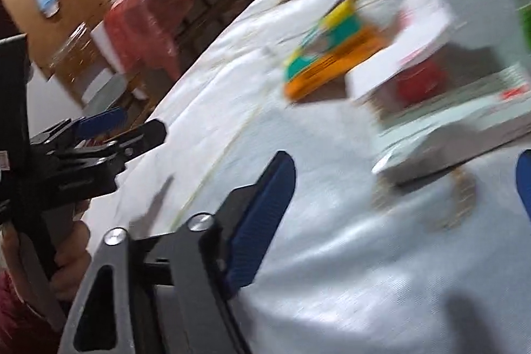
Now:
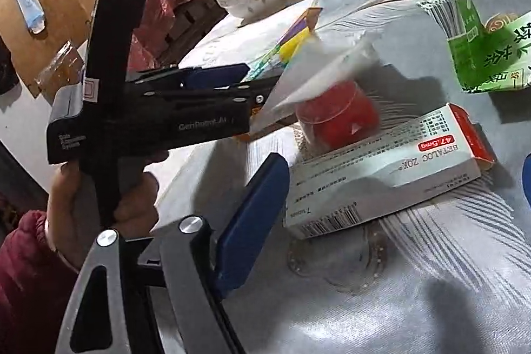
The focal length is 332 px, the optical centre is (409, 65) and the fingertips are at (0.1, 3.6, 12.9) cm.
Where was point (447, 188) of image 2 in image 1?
[523, 131]
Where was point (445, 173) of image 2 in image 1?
[522, 119]
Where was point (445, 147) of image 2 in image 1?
[520, 96]
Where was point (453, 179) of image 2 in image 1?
[528, 123]
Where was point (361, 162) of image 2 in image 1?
[447, 111]
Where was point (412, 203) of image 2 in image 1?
[495, 145]
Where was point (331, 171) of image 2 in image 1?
[416, 121]
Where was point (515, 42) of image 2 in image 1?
out of view
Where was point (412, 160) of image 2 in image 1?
[492, 108]
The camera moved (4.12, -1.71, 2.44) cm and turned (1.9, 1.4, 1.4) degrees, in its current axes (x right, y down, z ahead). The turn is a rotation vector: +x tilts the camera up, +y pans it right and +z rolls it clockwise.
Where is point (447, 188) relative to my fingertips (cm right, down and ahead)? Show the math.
Match in image 1: (523, 131)
Lens distortion: too large to triangulate
Depth by eye: about 14.9 cm
Right of the camera: about 1.8 cm
Down from the camera: about 5.8 cm
Offset = (right, down, depth) - fingertips = (1.8, 5.8, 14.9) - (0.1, 3.6, 12.9) = (1.7, 2.2, 2.0) cm
If I closed now, would that point be between the fingertips? no
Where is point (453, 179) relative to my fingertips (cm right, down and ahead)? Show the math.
Match in image 1: (528, 123)
Lens distortion: too large to triangulate
Depth by eye: about 14.6 cm
Right of the camera: about 2.0 cm
Down from the camera: about 5.2 cm
Offset = (right, down, depth) - fingertips = (2.0, 5.2, 14.6) - (0.1, 3.6, 12.9) = (1.9, 1.6, 1.7) cm
If I closed now, would that point be between the fingertips? no
